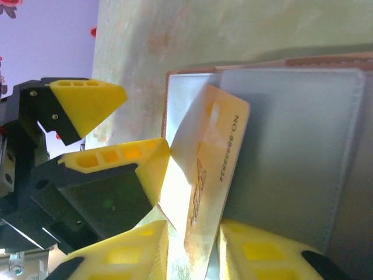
- Measured only along the gripper's pointing direction, how far away from the fingertips is the golden credit card at (215, 175)?
- 1.7 centimetres ahead.
- Do I correct left or right to get aligned with the golden credit card at (215, 175)?
- Right, no doubt.
